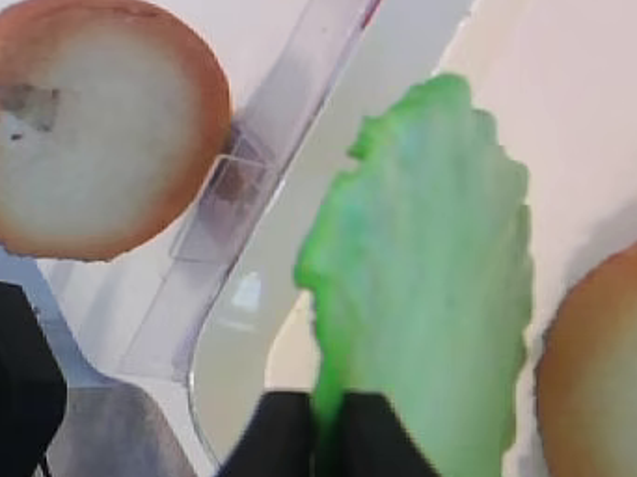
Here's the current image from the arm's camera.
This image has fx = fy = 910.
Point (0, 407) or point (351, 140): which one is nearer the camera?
Point (351, 140).
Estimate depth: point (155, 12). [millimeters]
285 mm.
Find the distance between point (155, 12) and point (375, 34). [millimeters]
74 mm.
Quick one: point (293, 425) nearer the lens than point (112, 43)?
Yes.
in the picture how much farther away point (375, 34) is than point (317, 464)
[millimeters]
142 mm.
